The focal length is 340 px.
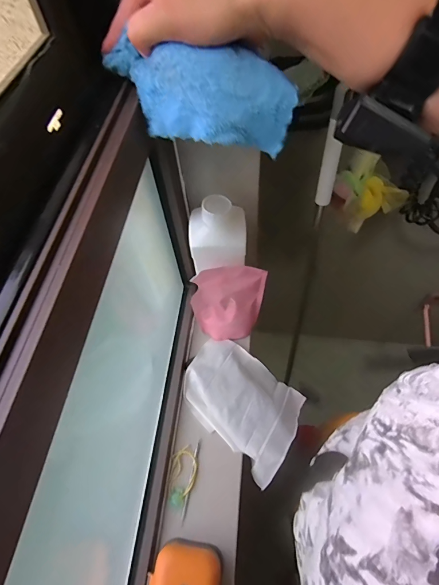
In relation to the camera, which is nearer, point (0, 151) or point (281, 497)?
point (0, 151)

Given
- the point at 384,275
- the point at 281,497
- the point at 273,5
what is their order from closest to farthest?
the point at 273,5, the point at 281,497, the point at 384,275

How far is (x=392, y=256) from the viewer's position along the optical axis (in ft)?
3.733

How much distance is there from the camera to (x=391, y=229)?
3.458 ft

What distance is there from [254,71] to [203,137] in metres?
0.062

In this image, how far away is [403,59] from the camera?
0.238 metres

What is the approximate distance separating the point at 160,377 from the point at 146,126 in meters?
0.408

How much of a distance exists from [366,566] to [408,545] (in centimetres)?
3.2

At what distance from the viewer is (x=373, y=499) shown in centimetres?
22.6

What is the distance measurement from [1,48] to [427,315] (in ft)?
4.477

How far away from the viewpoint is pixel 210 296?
1.704 ft

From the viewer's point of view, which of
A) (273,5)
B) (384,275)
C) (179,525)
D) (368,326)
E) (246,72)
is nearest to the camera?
(273,5)

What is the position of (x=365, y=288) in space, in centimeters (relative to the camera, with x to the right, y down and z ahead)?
(54.6, -1.6, 127.1)

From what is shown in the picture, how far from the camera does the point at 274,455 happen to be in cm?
48.4

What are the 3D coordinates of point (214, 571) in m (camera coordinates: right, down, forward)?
(-0.006, 0.332, 0.405)

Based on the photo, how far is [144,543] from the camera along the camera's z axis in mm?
441

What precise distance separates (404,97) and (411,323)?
4.002 ft

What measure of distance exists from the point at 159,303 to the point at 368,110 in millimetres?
430

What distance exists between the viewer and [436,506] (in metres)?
0.194

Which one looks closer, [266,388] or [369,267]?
[266,388]

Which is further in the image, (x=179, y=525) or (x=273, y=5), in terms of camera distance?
(x=179, y=525)

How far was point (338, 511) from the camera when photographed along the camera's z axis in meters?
0.258

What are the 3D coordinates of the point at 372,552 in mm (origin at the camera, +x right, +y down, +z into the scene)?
(95, 161, 211)
